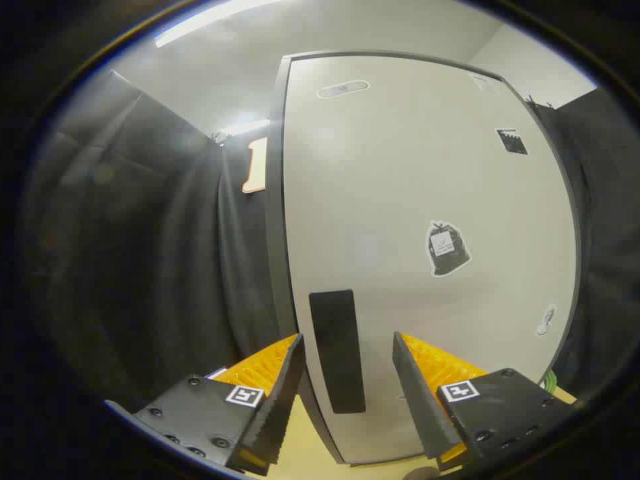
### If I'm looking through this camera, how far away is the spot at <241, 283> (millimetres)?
802 millimetres.

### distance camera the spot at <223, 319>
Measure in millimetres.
The spot at <223, 319> sits about 758 millimetres away.

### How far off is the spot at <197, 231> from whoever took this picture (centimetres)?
Estimated at 74.4 centimetres.

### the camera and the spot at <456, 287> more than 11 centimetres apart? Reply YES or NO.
YES

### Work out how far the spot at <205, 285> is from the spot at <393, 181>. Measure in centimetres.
Best guess: 78.3 centimetres.

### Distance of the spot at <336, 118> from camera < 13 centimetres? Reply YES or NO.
NO

